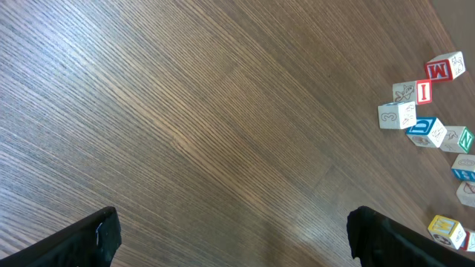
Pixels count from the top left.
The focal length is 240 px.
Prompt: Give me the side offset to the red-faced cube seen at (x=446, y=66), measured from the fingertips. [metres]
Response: right by 0.281 m

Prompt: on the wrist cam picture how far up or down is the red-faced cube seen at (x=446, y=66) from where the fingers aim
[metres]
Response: up by 0.013 m

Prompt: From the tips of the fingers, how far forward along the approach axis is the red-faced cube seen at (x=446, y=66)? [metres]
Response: 0.260 m

